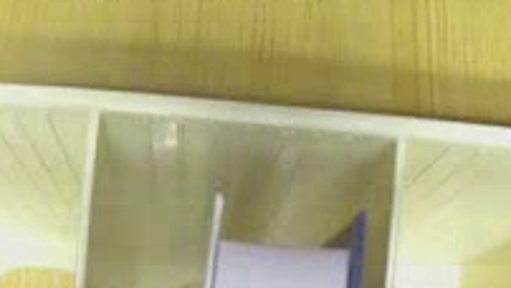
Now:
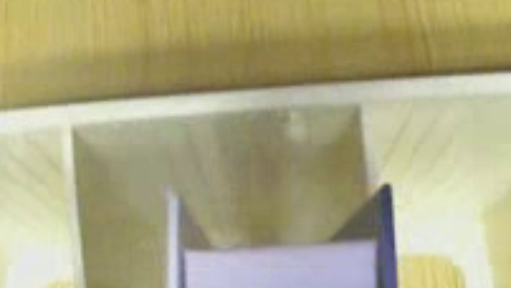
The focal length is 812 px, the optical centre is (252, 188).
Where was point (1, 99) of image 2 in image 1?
[0, 71]
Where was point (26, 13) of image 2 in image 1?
out of view
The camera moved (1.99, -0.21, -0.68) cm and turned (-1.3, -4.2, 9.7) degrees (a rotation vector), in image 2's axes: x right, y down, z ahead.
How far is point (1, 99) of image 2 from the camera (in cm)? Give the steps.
Match in image 1: (0, 71)
Lens distortion: too large to triangulate
Estimated depth: about 42.3 cm
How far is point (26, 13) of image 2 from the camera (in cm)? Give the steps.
Match in image 1: out of view, so can't triangulate
Estimated depth: about 43.4 cm
